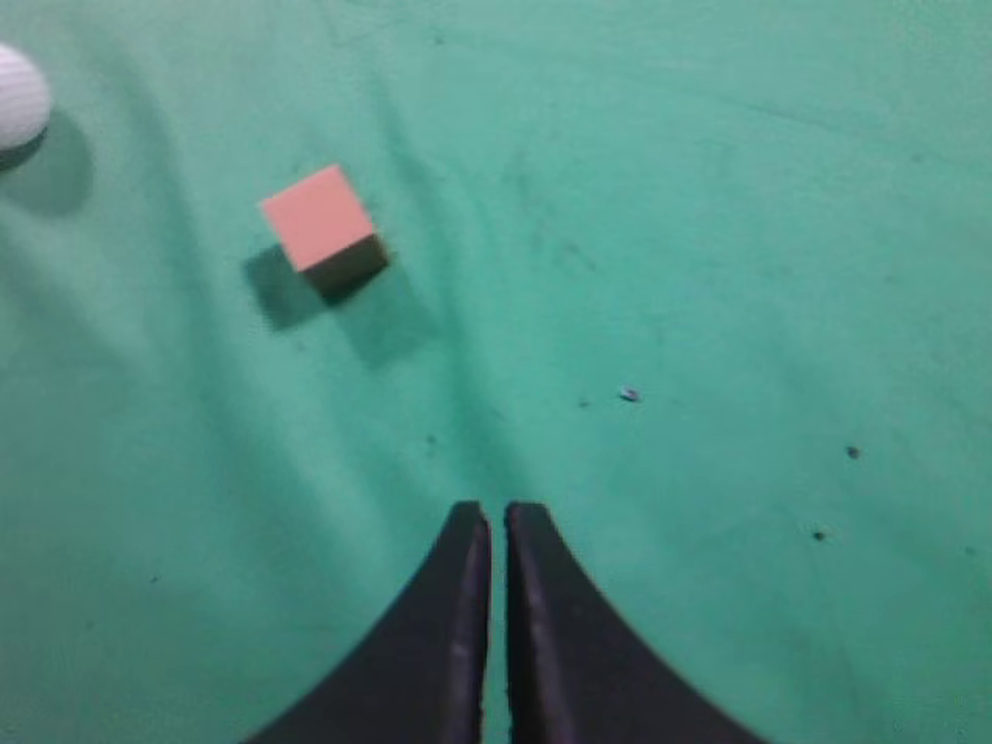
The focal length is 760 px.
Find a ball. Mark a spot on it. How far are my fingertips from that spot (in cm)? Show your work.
Where the fingertips would meet: pixel (492, 503), depth ≈ 12.1 cm
Ball: pixel (19, 96), depth ≈ 28.7 cm
Ahead = object depth − fingertip depth = 28.7 − 12.1 = 16.6 cm
Right of the fingertips ≈ -17.9 cm
Down from the fingertips ≈ -11.8 cm
Distance = √(ahead² + right² + down²) = √(16.6² + (-17.9)² + (-11.8)²) = 27.1 cm
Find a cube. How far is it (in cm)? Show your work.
Pixel: (321, 228)
Opposite edges: (300, 181), (354, 290)
Span in pixels = √((354 − 300)² + (290 − 181)²) = 122 px
Actual span ≈ 4.5 cm
Distance = focal length × actual span / span in pixels = 760 × 4.5 / 122 = 28.0 cm
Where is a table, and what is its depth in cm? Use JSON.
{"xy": [744, 233], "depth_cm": 29.5}
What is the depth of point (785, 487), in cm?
27.0
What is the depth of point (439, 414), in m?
0.280
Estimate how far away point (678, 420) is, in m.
0.277
